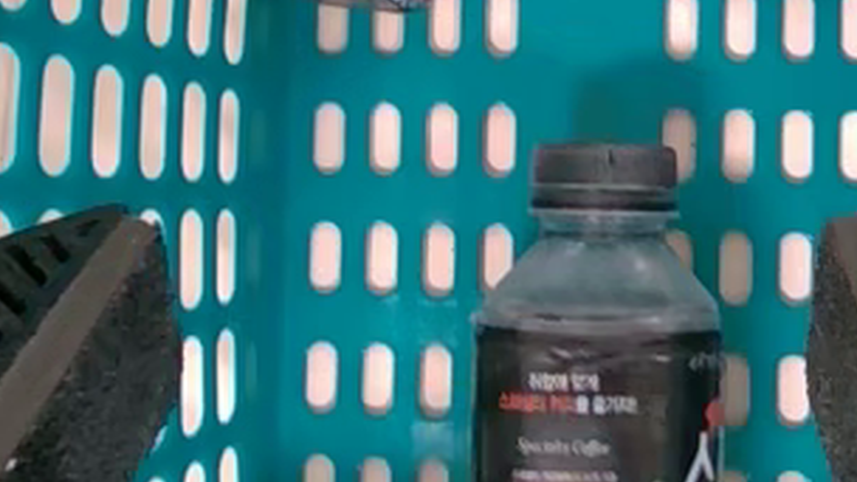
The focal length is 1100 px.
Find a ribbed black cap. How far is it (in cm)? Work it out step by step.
Location: (582, 176)
Edges: (534, 177), (675, 177)
Apparent span = 675 - 534 = 141 px
Real span ≈ 3.7 cm
Distance from the camera = focal length * real span / apparent span = 1100 * 3.7 / 141 = 28.9 cm
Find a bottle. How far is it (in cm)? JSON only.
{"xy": [596, 339], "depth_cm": 26.8}
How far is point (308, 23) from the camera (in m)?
0.35
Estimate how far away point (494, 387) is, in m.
0.28
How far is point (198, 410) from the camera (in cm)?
29.7
